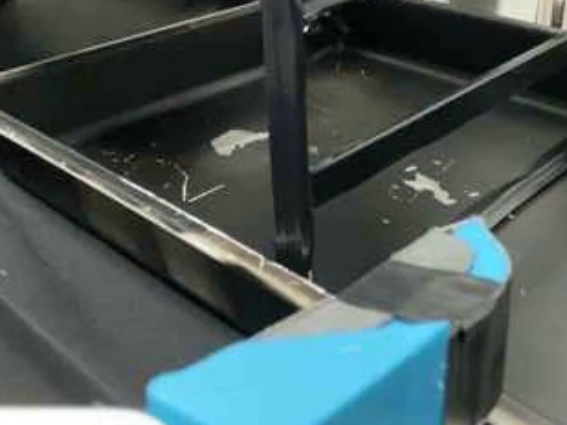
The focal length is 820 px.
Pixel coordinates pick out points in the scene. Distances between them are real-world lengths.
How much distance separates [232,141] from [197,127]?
0.028m

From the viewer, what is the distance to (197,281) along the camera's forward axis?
0.301 m

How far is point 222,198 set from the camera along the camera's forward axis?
15.06 inches

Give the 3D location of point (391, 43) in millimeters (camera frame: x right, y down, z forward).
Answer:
(70, -111, 524)

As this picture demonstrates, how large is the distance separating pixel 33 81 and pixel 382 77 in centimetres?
20.3

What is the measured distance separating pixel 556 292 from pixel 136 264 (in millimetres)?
166

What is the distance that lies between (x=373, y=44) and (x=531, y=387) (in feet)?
1.045

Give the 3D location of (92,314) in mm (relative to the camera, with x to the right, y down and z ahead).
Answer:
(-69, 37, 314)

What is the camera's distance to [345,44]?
21.63 inches

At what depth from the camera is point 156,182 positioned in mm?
400

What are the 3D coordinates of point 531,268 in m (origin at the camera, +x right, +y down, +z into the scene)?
(0.099, 0.022, 0.321)

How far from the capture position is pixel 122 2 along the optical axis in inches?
25.93

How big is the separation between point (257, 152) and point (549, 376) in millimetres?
199

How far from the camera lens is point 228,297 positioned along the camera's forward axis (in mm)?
287

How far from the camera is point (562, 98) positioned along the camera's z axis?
43.9 cm

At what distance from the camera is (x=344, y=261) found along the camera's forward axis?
0.334 metres

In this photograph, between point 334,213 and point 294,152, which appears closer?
point 294,152

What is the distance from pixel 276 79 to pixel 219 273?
78mm

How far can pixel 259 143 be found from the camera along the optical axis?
0.430 meters
